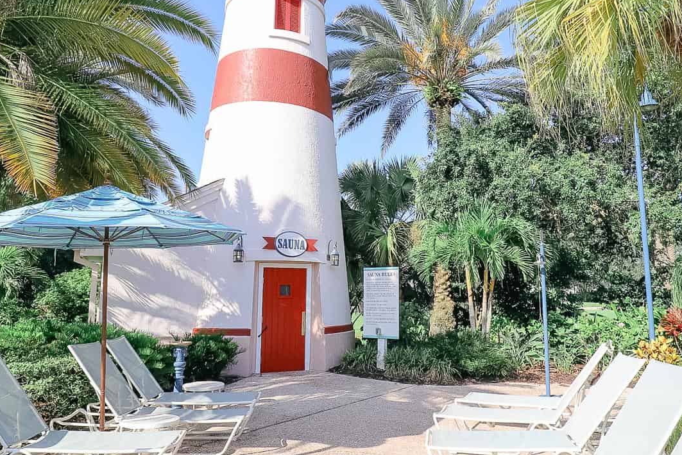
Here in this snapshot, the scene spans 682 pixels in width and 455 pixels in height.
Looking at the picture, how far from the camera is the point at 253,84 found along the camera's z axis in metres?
13.1

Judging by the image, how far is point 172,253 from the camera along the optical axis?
40.6 feet

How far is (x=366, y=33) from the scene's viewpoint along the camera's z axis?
665 inches

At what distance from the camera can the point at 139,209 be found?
5472mm

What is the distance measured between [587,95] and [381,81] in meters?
10.6

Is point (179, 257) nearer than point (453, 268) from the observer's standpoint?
Yes

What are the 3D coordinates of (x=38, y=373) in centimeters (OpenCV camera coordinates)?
(-331, 159, 686)

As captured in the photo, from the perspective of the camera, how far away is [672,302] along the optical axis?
42.4 ft

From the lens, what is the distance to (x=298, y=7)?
1357cm

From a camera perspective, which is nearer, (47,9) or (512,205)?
(47,9)

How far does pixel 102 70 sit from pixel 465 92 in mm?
9378

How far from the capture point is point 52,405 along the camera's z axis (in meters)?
6.88

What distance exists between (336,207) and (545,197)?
4.86 meters

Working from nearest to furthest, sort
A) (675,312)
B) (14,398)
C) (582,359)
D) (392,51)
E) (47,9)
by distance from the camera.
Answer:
(14,398), (47,9), (675,312), (582,359), (392,51)

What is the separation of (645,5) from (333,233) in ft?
28.3

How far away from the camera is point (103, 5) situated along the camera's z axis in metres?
7.51

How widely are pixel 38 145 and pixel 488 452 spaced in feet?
18.2

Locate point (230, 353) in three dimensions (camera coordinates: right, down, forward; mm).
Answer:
(-2058, 2356, 11484)

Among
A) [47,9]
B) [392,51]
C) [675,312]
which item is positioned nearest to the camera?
[47,9]

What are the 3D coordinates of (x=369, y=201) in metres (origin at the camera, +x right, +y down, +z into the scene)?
(0.96, -0.85, 19.26)

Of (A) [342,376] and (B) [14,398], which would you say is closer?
(B) [14,398]

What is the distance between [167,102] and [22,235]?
575 centimetres

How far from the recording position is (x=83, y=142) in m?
8.69
